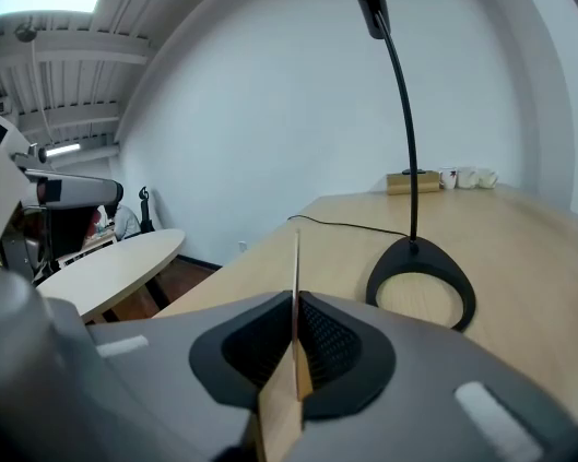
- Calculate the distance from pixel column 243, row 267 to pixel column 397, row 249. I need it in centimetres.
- 32.4 centimetres
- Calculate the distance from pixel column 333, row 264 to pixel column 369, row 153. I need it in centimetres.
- 67.1 centimetres
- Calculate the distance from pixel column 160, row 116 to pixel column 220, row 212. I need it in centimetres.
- 143.0 centimetres
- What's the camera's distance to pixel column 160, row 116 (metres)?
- 1.370 metres
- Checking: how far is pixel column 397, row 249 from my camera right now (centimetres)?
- 25.7 centimetres
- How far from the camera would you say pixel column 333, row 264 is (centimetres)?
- 30.9 centimetres
